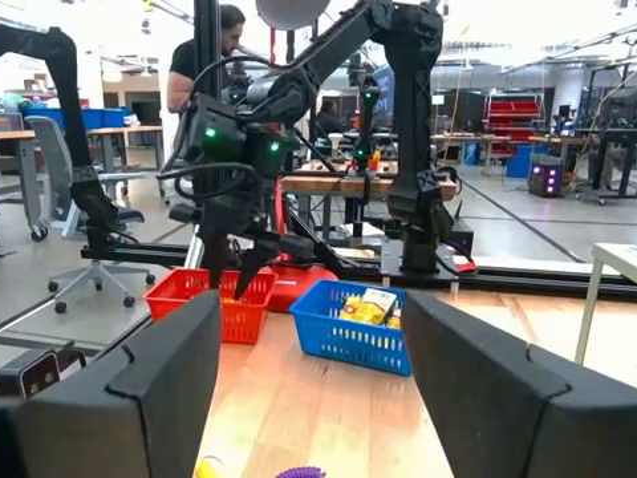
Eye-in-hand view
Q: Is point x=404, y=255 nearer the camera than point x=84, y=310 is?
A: yes
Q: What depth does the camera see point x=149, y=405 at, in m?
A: around 0.06 metres
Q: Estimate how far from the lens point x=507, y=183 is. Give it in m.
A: around 6.50 metres
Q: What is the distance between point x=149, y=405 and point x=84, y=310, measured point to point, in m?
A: around 2.76 metres
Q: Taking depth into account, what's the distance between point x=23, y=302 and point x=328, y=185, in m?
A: around 2.05 metres
